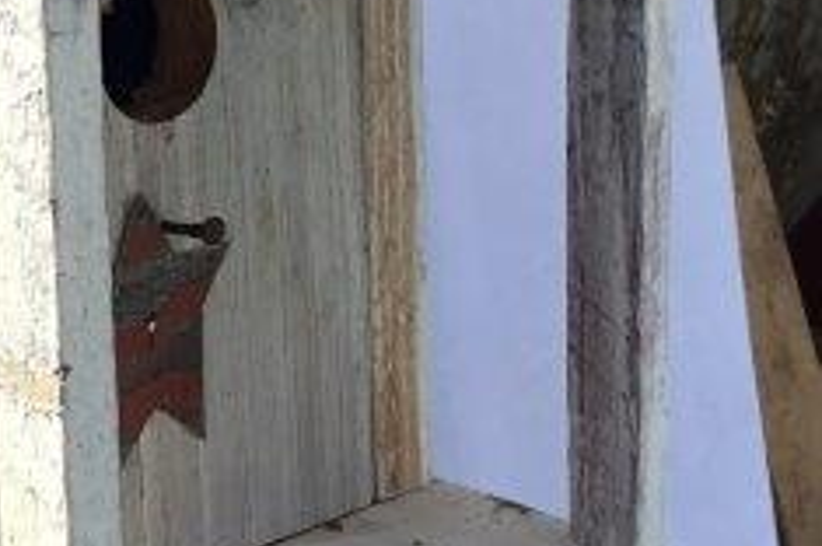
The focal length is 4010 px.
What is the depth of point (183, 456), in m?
0.788
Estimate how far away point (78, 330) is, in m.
0.681
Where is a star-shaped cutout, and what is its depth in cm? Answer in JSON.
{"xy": [162, 320], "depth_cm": 77.7}
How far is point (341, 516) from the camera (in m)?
0.821
